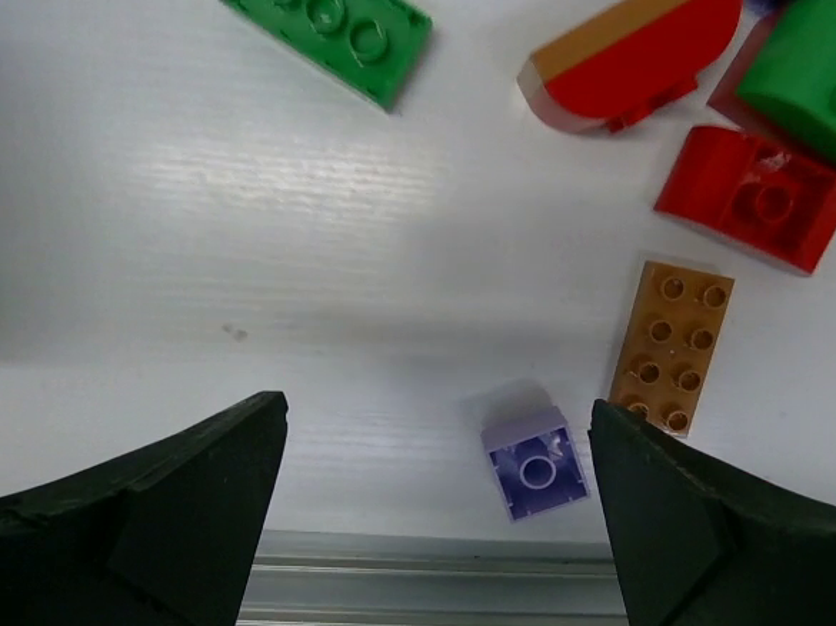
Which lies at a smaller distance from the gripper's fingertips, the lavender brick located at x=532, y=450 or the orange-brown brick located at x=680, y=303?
lavender brick

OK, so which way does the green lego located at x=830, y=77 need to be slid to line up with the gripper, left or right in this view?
left

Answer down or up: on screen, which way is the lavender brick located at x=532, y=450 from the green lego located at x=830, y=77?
down

